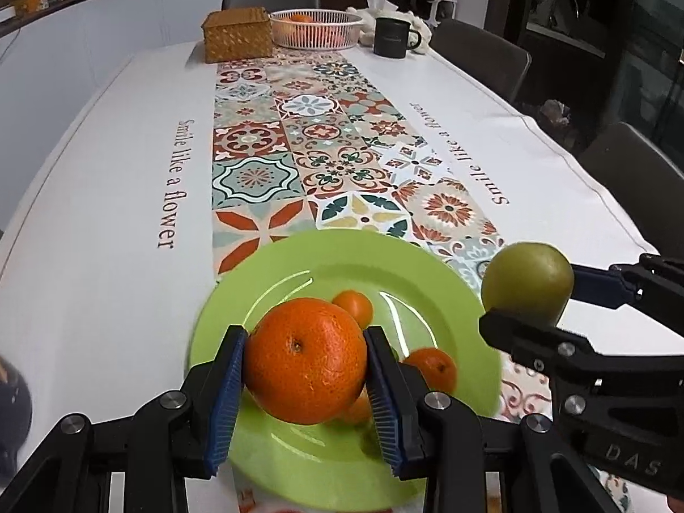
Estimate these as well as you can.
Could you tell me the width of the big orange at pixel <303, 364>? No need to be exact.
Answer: The big orange at pixel <303, 364>: about 4 cm.
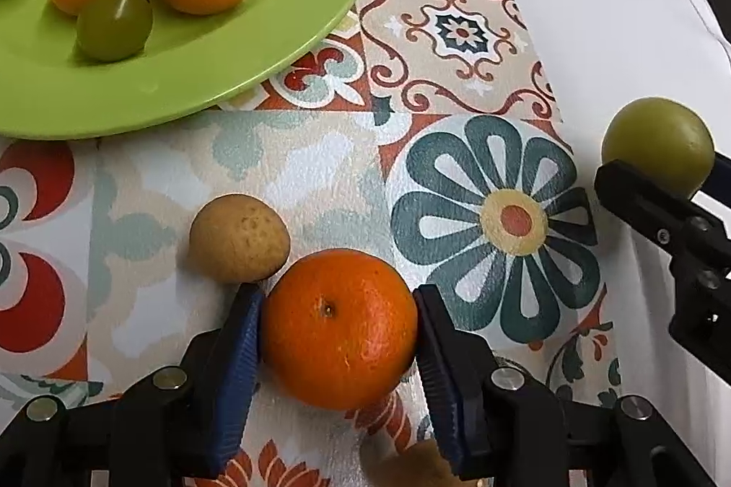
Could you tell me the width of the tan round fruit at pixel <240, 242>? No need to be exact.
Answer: The tan round fruit at pixel <240, 242>: about 3 cm.
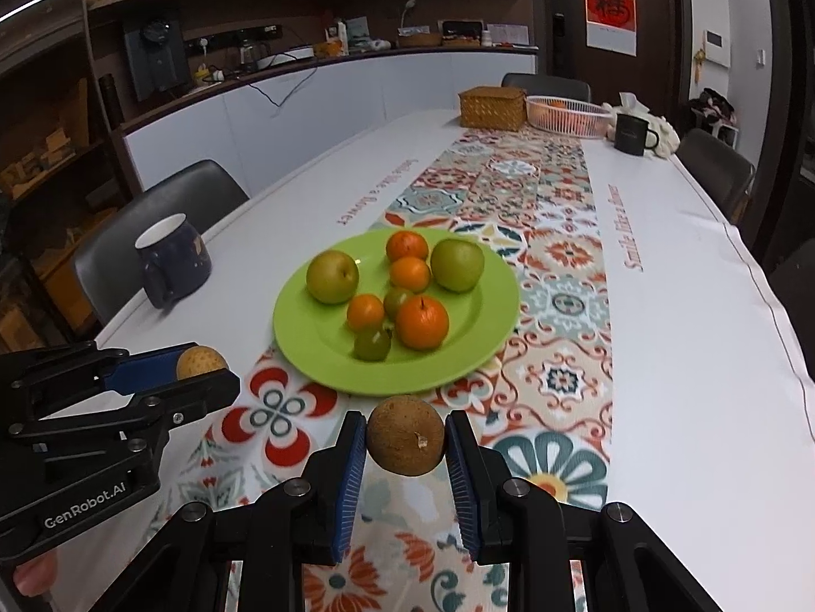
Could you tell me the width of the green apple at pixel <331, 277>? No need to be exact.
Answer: The green apple at pixel <331, 277>: about 5 cm.
